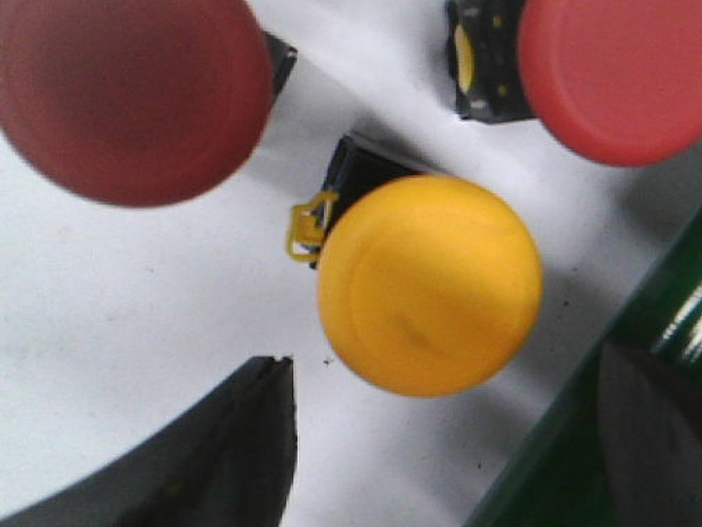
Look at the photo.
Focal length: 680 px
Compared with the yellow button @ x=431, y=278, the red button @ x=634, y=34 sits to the right in the photo.
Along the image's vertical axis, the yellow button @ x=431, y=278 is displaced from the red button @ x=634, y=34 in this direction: down.
